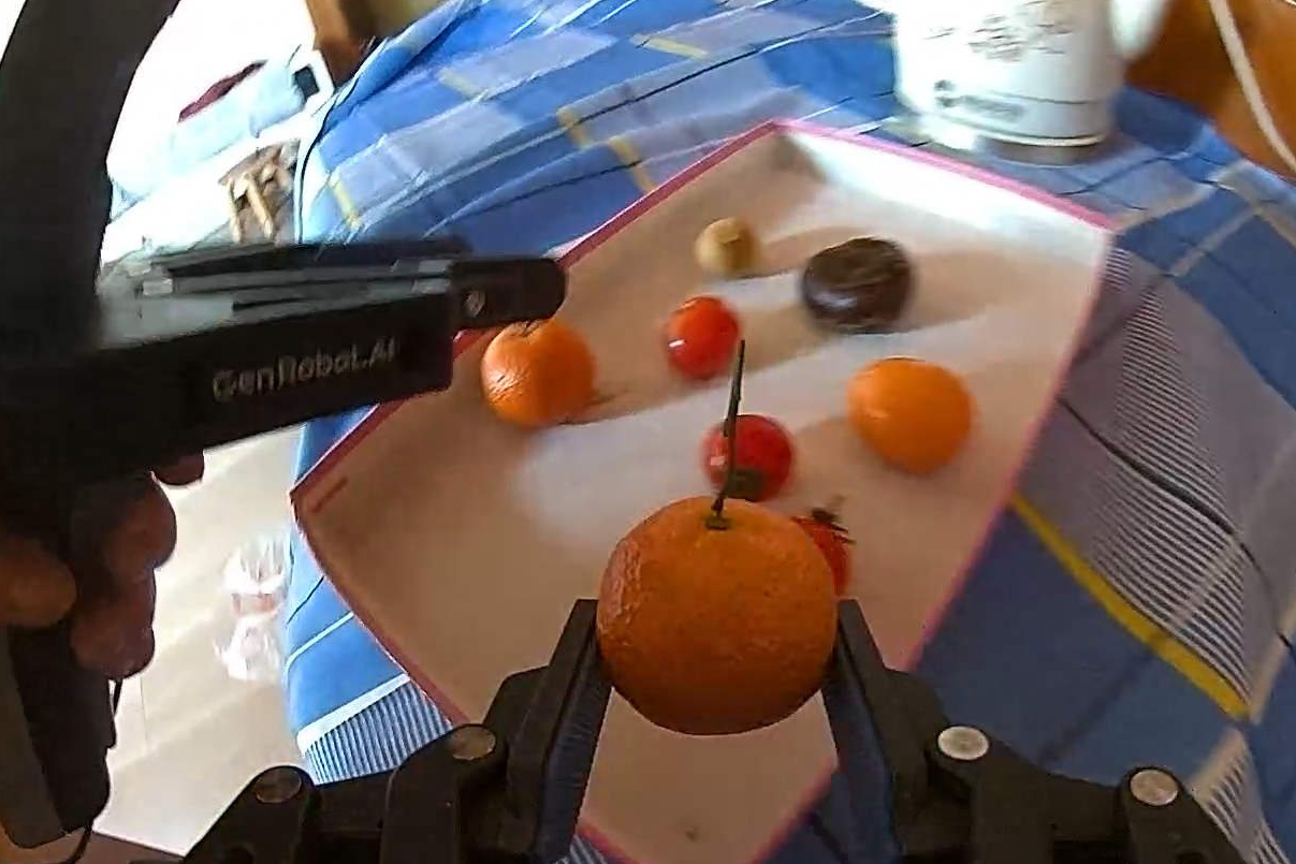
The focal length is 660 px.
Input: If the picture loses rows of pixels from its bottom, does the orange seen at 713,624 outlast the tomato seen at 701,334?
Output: No
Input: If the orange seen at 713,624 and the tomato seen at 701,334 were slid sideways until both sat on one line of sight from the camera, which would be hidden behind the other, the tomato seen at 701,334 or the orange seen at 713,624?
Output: The tomato
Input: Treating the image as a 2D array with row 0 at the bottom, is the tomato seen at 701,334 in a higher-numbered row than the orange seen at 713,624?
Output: Yes
